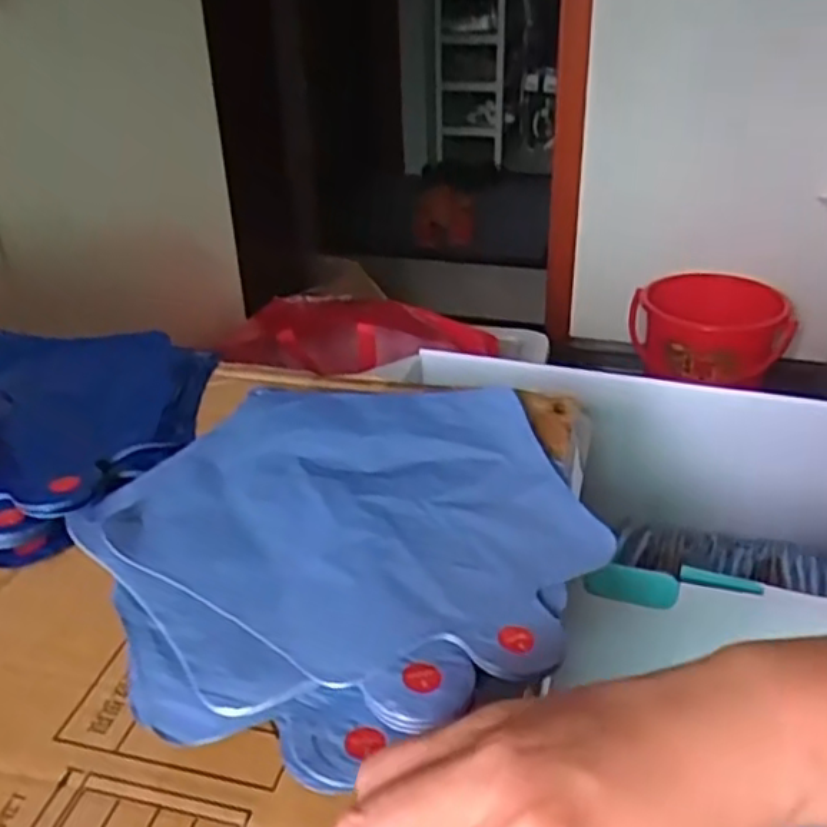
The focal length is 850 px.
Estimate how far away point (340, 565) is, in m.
0.416
